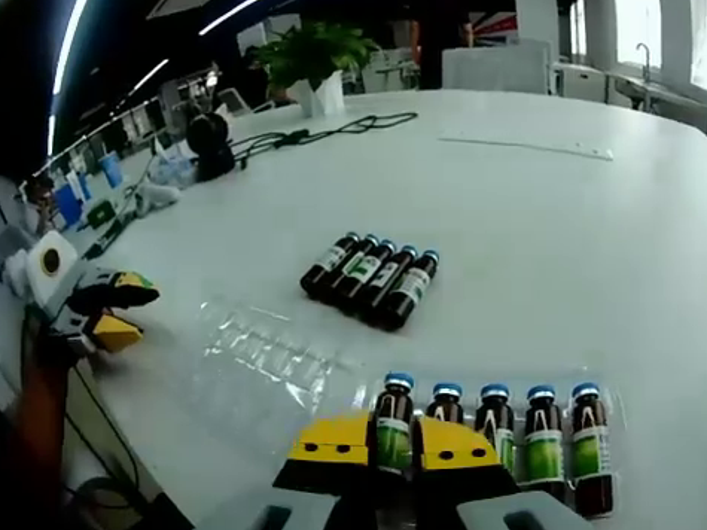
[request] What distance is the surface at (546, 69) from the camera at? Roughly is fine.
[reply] 0.90 metres.
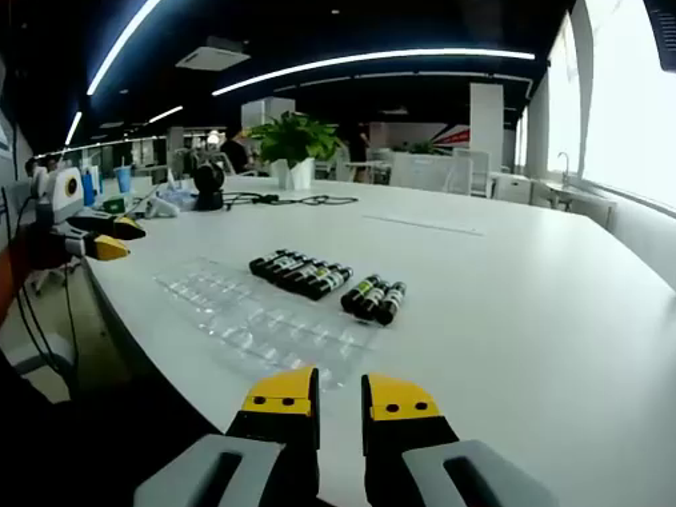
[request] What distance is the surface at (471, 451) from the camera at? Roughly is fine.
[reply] 0.05 metres.
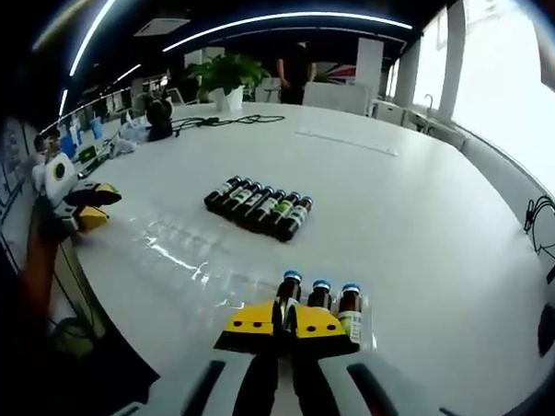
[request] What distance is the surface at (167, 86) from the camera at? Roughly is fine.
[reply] 2.98 metres.
